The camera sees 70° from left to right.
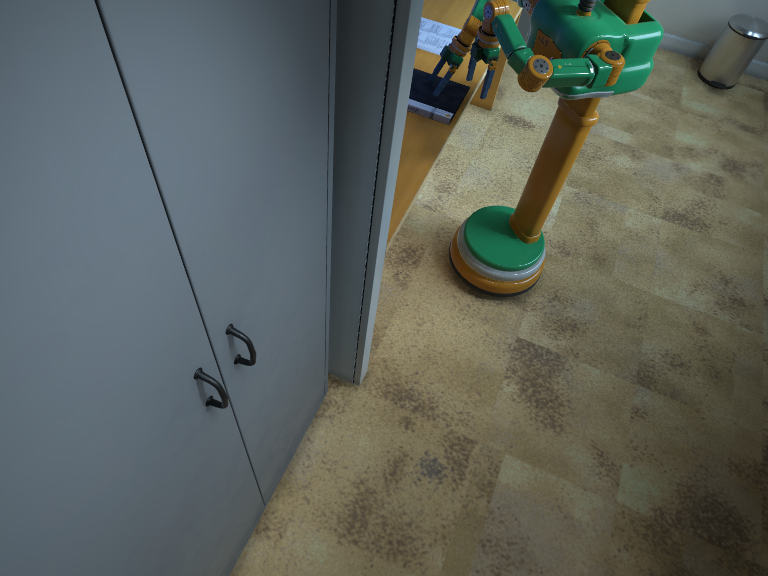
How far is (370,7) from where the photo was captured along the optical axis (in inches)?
36.72

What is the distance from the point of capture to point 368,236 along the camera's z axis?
139.7 centimetres

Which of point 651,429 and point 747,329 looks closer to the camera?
point 651,429

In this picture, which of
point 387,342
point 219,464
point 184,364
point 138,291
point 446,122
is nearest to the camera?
point 138,291

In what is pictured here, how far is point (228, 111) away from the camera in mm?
679

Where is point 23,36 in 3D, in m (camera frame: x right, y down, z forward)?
(-0.257, -0.179, 0.391)

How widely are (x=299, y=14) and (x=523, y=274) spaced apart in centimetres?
171.7

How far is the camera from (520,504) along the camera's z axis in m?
1.902

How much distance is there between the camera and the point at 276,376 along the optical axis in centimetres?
132.0

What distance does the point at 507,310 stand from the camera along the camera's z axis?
236.8cm

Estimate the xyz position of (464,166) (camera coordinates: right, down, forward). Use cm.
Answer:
(42.1, -63.6, 287.0)

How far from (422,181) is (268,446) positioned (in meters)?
0.902

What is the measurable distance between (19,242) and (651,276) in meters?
2.610

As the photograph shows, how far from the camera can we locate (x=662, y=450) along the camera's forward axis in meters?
2.066

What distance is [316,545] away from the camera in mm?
1767

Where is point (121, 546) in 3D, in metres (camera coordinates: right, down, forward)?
(-0.414, 0.407, 0.865)

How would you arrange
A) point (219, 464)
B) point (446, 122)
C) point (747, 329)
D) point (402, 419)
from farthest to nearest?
1. point (747, 329)
2. point (402, 419)
3. point (446, 122)
4. point (219, 464)

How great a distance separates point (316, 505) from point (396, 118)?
4.343ft

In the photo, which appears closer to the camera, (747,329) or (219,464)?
(219,464)

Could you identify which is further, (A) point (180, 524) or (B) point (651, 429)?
(B) point (651, 429)

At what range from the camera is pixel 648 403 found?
2174 mm

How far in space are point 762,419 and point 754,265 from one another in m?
0.843

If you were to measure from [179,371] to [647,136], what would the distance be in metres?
3.132
